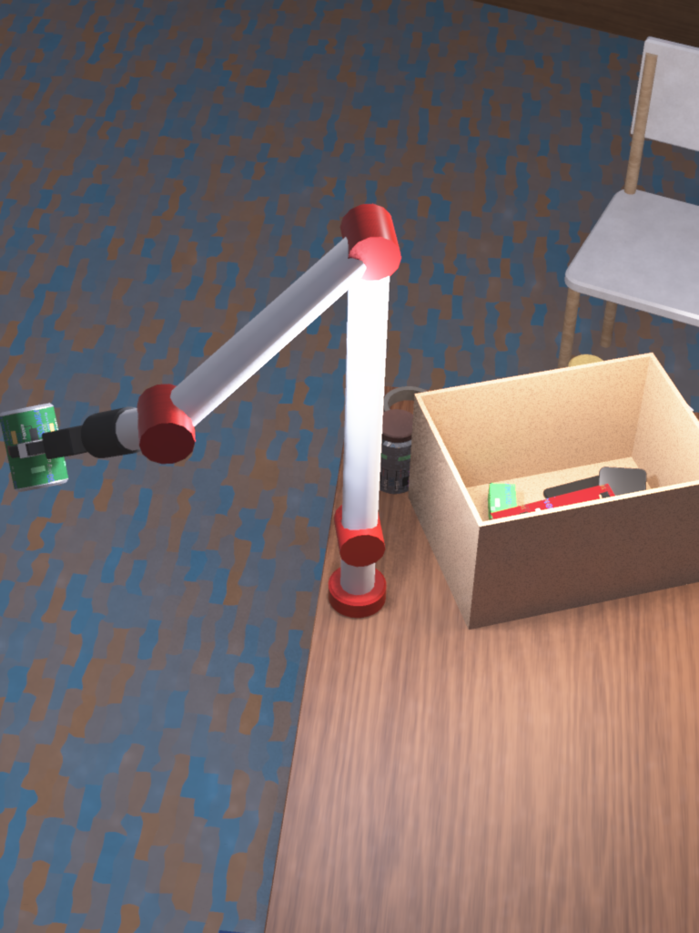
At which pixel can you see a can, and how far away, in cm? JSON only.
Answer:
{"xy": [31, 431], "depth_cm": 221.6}

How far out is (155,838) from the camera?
3.098 meters

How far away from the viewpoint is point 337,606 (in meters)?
2.502

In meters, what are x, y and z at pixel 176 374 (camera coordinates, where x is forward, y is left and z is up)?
(4.096, 0.429, 0.227)

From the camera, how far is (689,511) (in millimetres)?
2456

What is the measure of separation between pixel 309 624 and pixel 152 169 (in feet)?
5.948

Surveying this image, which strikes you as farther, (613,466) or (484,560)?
(613,466)

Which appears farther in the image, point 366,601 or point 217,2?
point 217,2

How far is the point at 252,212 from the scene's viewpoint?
15.167 ft

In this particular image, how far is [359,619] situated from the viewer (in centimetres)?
250.6

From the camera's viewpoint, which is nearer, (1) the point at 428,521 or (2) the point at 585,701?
(2) the point at 585,701

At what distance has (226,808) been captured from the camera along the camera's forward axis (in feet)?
10.338

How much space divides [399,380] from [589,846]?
2027 millimetres

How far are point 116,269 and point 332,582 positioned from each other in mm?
2113

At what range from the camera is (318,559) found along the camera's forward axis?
3.639 metres

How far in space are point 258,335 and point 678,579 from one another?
88.1 centimetres

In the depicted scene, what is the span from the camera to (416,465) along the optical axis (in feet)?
8.593

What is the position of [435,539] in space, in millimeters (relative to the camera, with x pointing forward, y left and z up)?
(2587, -135, -115)
